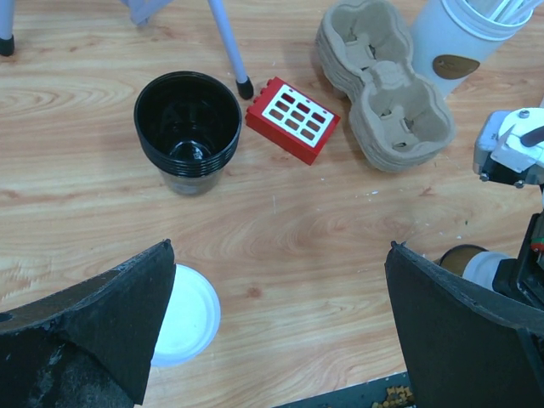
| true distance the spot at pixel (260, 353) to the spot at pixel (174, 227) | 162 mm. |
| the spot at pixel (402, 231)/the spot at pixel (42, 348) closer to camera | The spot at pixel (42, 348). |
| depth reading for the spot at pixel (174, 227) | 405 mm. |
